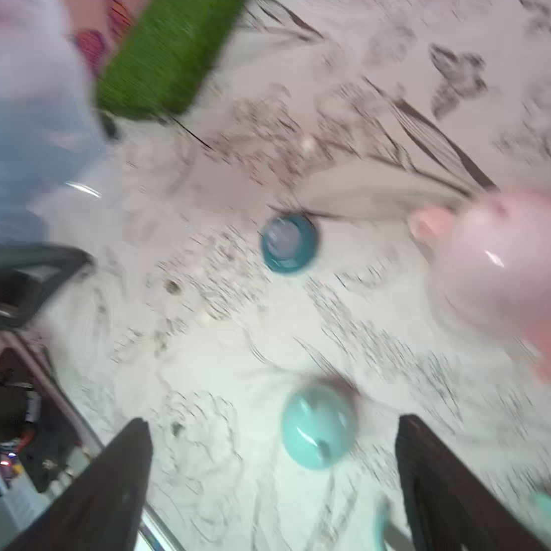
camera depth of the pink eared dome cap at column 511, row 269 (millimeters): 153
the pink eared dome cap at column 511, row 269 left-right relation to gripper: right
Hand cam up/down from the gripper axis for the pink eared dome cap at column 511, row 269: up
